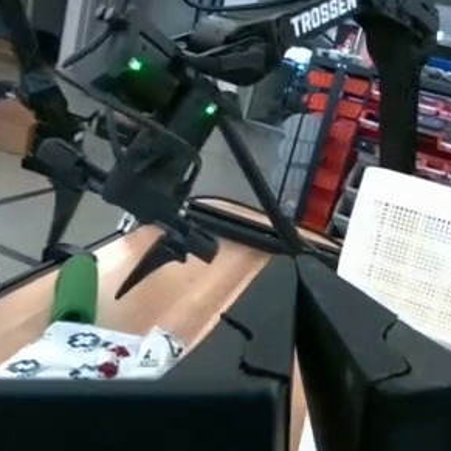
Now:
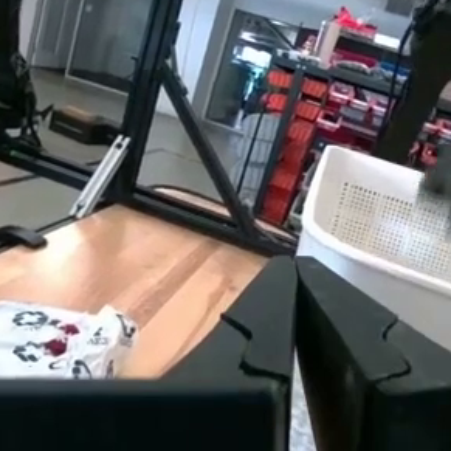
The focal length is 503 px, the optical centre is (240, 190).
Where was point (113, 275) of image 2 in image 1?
[160, 291]
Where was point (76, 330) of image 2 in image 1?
[127, 353]
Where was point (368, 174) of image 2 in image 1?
[408, 194]
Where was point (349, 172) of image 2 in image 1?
[389, 193]
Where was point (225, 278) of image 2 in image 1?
hidden
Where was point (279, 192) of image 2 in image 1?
[322, 194]
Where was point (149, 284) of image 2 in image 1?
[194, 299]
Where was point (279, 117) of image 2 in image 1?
[321, 116]
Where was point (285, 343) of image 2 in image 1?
on the gripper
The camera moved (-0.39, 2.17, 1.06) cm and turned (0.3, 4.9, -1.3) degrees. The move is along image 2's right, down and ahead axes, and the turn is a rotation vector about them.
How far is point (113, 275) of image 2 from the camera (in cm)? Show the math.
In image 1: (160, 291)
Lens distortion: small
With the camera's turn undone = (160, 291) rotated by (-0.3, -4.9, 1.3) degrees = (113, 293)
Parallax in y = 293 - 275 = 18 px
Pixels from centre = 293 - 190 = 103 px
Depth = (focal length · move down - pixels from centre · move ahead) / parallax = (503 · 2.17 - 103 · 1.06) / 18 = (1091.51 - 109.18) / 18 = 982.33 / 18 = 54.6 cm
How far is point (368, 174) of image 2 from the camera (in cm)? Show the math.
In image 1: (408, 194)
Lens distortion: small
With the camera's turn undone = (408, 194) rotated by (-0.3, -4.9, 1.3) degrees = (361, 200)
Parallax in y = 200 - 174 = 26 px
Pixels from centre = 200 - 190 = 10 px
Depth = (focal length · move down - pixels from centre · move ahead) / parallax = (503 · 2.17 - 10 · 1.06) / 26 = (1091.51 - 10.6) / 26 = 1080.91 / 26 = 41.6 cm
